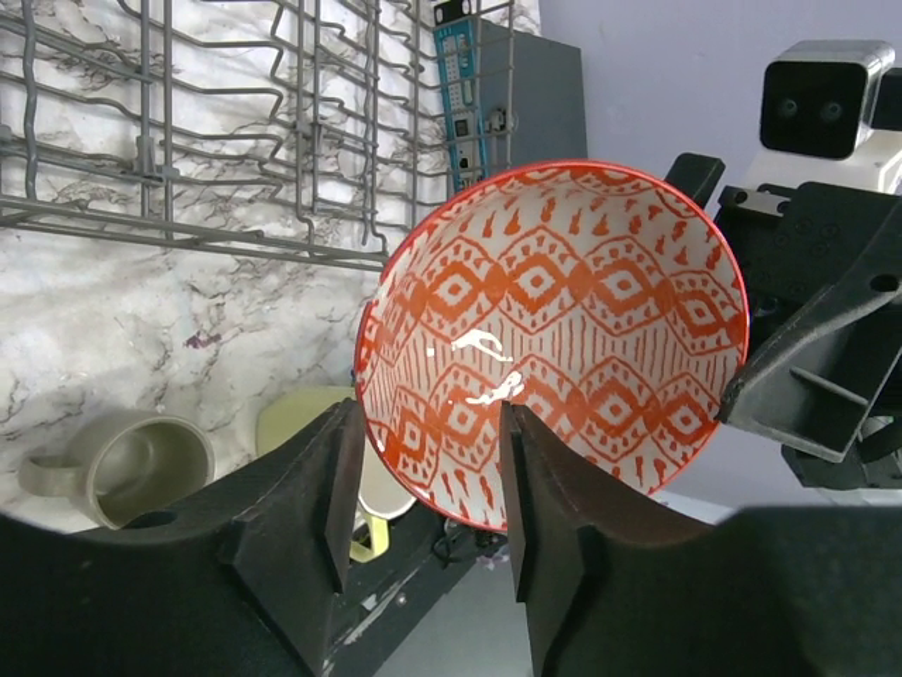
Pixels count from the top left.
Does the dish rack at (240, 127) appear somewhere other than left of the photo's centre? no
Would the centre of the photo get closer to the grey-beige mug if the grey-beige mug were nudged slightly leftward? no
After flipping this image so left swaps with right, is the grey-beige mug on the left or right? right
